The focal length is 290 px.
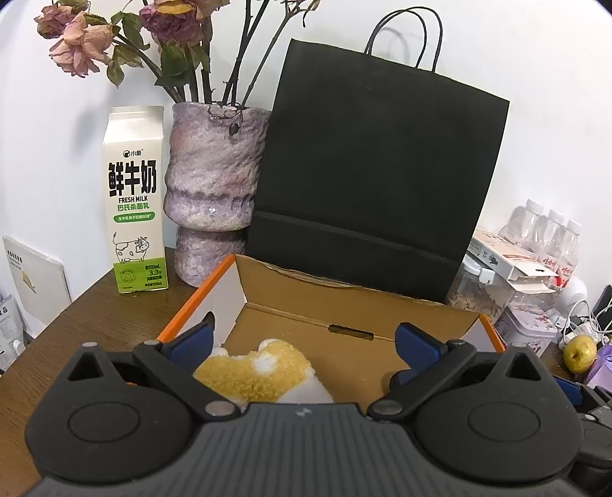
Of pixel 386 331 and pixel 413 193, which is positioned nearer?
pixel 413 193

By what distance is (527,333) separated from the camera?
1.032ft

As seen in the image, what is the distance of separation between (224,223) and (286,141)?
0.379 feet

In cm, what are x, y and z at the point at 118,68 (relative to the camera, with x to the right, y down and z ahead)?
(-19.8, -19.8, 20.6)

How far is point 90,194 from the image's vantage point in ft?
1.507

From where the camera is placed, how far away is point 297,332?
1.096 ft

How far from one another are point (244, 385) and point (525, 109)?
52.6 cm

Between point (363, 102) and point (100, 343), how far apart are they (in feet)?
1.253

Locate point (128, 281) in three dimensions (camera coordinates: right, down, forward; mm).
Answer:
(-228, 35, 319)

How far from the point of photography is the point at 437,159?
26.6 centimetres

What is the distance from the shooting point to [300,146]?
11.25 inches

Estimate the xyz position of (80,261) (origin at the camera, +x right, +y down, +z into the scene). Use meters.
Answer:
(-0.546, 0.016, 0.539)

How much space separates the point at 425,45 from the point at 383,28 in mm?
64

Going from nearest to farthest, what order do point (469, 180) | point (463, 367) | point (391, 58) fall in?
point (463, 367)
point (469, 180)
point (391, 58)

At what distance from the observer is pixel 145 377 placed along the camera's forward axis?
0.077 meters

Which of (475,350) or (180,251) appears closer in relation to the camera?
(475,350)

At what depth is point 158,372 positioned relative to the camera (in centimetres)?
7.2

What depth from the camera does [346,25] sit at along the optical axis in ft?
0.988

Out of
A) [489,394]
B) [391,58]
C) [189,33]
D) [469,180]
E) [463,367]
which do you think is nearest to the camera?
[489,394]

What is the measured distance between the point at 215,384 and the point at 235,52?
0.423 metres

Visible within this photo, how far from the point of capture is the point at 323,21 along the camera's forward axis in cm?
30.2

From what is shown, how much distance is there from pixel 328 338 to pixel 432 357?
0.245 meters

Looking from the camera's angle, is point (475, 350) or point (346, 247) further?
point (346, 247)
